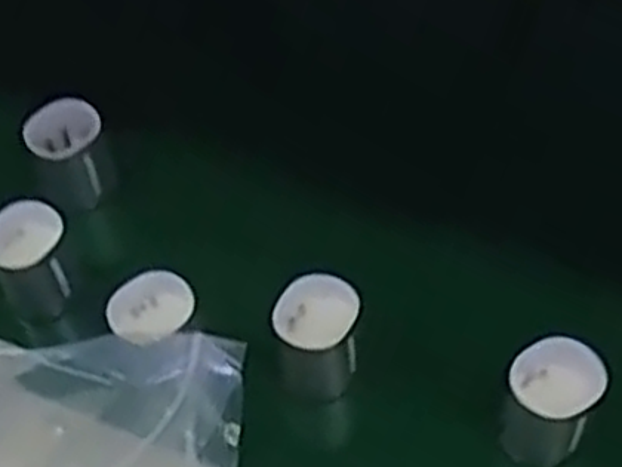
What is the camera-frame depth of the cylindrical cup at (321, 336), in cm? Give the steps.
Edges: (317, 272), (317, 401)
Physical size across the line of sight: about 4.7 cm
Apparent size = 401 - 272 = 129 px
Focal length: about 1070 px
Distance from the camera = focal length * physical size / apparent size = 1070 * 4.7 / 129 = 39.0 cm
